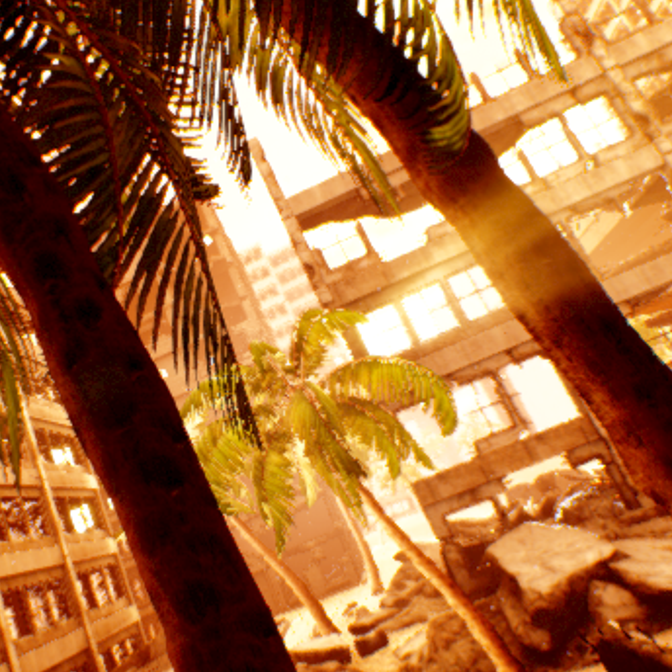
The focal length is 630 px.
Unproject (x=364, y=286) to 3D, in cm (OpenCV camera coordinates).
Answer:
(65, -141, 1871)

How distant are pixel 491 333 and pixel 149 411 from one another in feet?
57.8

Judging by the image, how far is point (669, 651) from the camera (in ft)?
30.9

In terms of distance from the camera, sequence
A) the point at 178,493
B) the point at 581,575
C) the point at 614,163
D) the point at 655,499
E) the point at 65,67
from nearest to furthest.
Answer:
the point at 178,493
the point at 65,67
the point at 655,499
the point at 581,575
the point at 614,163

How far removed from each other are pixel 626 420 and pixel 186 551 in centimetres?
212

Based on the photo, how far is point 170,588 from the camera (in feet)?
3.57

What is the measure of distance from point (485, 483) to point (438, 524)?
164cm

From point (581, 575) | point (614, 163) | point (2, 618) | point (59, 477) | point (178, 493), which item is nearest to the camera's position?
point (178, 493)

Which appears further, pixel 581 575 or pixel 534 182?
pixel 534 182

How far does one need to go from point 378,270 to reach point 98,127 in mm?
17061

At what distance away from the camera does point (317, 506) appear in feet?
161

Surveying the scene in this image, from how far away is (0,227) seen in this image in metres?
1.21

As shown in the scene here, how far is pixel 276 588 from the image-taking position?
3795 centimetres

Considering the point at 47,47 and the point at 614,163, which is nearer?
the point at 47,47

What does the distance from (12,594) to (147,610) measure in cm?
1370

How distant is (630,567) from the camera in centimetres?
1370

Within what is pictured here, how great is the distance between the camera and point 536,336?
2.85m

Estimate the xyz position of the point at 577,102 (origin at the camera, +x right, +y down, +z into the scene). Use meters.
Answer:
(6.68, -6.70, 20.00)

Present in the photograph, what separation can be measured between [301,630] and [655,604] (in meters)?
17.7

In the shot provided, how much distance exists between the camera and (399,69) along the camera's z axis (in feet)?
8.95

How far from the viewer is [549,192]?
19.2m

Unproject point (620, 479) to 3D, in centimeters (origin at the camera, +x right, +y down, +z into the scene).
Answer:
(694, 368, 1727)

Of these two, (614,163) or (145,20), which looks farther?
(614,163)
